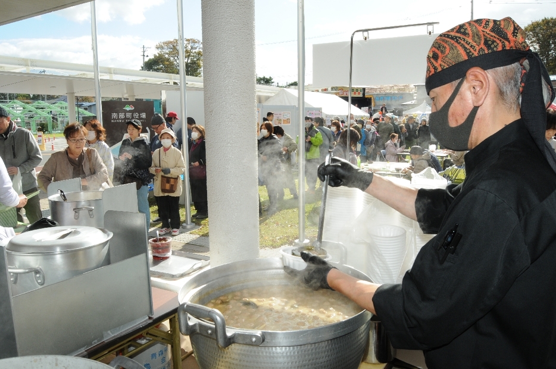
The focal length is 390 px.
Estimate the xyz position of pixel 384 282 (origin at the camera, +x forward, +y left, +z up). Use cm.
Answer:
(246, -67, -61)

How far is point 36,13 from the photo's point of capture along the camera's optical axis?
4555 mm

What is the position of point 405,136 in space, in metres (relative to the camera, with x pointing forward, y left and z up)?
(15.66, -5.05, 1.90)

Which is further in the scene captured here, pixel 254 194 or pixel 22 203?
pixel 22 203

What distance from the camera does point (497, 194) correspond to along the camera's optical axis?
3.16 ft

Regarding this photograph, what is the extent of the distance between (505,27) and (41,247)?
1.70m

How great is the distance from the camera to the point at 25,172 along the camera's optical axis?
200 inches

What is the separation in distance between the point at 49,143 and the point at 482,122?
1141 inches

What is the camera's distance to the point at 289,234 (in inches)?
266

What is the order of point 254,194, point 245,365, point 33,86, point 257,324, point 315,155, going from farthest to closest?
point 33,86
point 315,155
point 254,194
point 257,324
point 245,365

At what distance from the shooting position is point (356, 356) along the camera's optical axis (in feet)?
4.41

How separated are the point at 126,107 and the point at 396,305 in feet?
28.7

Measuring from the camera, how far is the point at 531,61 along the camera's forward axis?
1085 millimetres

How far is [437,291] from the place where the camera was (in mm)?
1008

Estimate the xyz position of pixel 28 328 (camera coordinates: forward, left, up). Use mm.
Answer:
(1293, 819, -471)

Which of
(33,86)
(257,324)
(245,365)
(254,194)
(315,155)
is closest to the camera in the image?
(245,365)

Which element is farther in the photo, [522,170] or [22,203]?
[22,203]

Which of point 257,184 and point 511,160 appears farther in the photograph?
point 257,184

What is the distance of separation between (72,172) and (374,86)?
13.6 ft

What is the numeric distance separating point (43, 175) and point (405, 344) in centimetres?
430

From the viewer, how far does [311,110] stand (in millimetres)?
14469

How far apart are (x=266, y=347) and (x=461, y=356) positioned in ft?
1.83

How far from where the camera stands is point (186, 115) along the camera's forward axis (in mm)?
6387
